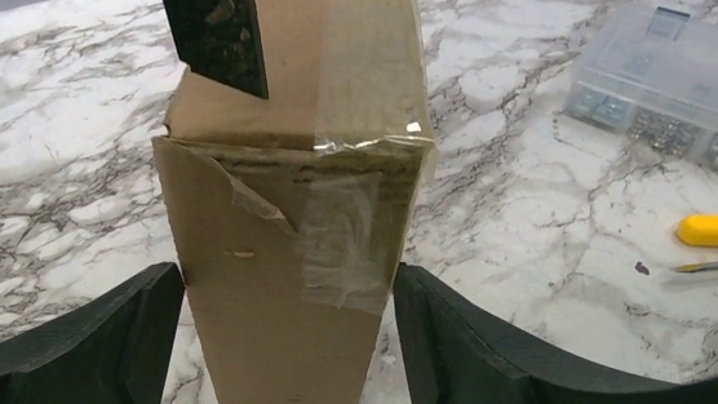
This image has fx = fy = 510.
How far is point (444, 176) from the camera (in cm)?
36.4
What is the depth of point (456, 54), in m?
0.471
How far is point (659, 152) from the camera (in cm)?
37.9
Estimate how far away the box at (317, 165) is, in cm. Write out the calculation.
Actual size ≈ 5.8 cm
Edges: (158, 165), (425, 165)
Apparent size = 425 − 158 = 267 px
Depth = focal length × actual size / apparent size = 510 × 5.8 / 267 = 11.1 cm
